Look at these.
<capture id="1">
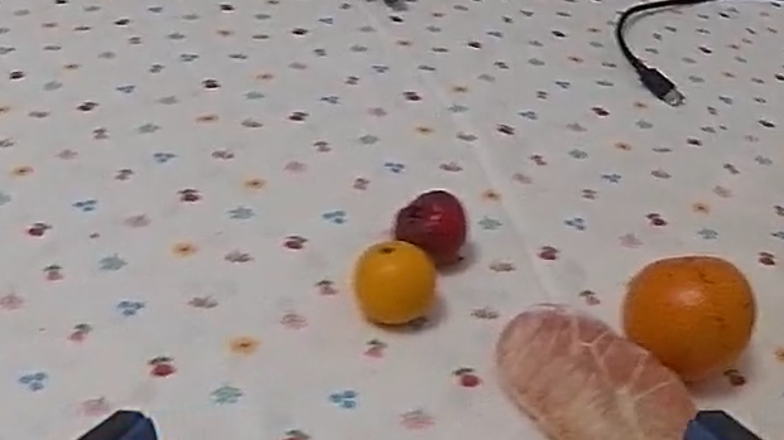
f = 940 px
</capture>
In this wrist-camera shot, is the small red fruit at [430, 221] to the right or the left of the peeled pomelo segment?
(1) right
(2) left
2
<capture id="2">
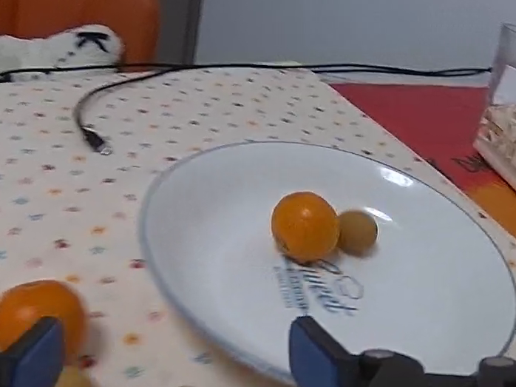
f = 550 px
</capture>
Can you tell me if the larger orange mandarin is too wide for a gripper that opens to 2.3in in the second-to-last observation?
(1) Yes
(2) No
2
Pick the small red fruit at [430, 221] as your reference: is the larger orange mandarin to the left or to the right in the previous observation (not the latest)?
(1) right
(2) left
1
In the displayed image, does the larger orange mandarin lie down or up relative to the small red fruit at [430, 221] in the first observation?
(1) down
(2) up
1
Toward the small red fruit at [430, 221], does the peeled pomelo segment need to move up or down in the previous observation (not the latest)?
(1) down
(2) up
2
